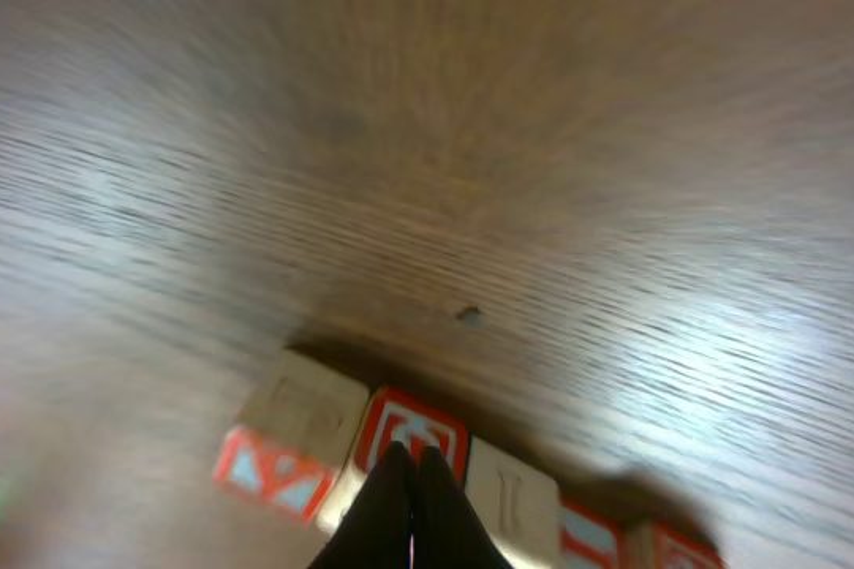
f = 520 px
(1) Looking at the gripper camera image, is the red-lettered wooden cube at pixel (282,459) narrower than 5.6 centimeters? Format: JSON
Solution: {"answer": true}
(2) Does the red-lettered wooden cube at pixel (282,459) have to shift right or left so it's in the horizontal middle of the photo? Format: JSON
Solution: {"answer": "right"}
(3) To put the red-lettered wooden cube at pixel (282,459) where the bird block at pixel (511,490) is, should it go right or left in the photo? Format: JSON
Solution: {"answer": "right"}
